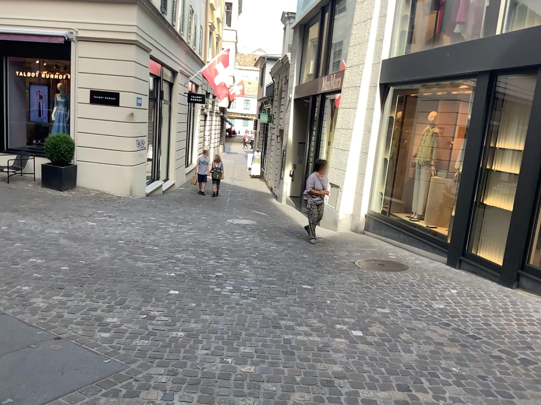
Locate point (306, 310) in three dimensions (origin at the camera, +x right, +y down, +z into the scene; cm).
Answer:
(38, 100, 417)

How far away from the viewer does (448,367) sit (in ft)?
10.3

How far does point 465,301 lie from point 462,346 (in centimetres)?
141

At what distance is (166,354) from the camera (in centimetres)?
300

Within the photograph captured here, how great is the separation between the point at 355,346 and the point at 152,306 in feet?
5.80

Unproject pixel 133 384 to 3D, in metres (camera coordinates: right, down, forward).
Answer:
(-0.76, 1.04, 2.57)

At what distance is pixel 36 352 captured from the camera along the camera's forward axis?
2869 mm

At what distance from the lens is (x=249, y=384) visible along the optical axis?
2666mm

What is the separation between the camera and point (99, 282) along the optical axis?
4449 millimetres

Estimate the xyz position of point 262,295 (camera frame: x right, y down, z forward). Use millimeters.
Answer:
(-41, 936, 4520)

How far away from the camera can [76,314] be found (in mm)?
3594

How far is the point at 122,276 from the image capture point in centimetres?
472

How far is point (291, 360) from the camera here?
120 inches

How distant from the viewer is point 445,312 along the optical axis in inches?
173
